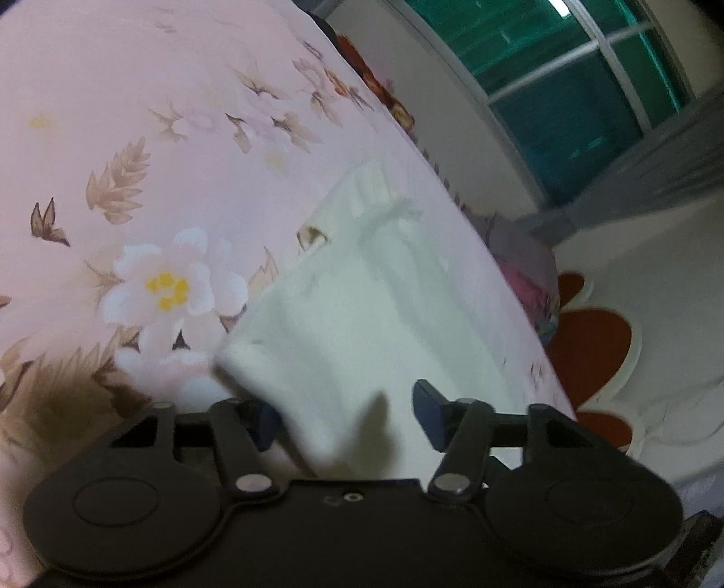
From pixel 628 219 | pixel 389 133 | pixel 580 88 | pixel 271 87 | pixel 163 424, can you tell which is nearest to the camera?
pixel 163 424

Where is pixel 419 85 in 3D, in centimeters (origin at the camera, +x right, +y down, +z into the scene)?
(36.2, -117.8, 145.6)

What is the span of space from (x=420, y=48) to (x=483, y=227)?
1.031 m

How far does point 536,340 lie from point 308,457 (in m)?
0.577

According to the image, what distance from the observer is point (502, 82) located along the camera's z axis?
135.6 cm

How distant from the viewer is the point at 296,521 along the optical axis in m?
0.049

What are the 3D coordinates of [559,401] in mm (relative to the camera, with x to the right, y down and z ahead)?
(454, 209, 601)

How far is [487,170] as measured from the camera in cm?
163.7

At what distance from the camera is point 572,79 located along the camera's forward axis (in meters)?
1.199

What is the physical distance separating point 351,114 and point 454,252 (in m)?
0.177

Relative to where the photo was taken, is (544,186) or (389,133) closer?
(389,133)

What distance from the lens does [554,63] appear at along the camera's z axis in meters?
1.180

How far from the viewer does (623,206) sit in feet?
4.541

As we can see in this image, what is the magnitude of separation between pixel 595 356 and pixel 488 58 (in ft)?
5.236

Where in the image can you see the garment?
(362,308)

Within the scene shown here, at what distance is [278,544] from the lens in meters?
0.043

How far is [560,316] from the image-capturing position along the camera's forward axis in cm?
149.8

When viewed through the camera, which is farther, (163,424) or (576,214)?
(576,214)
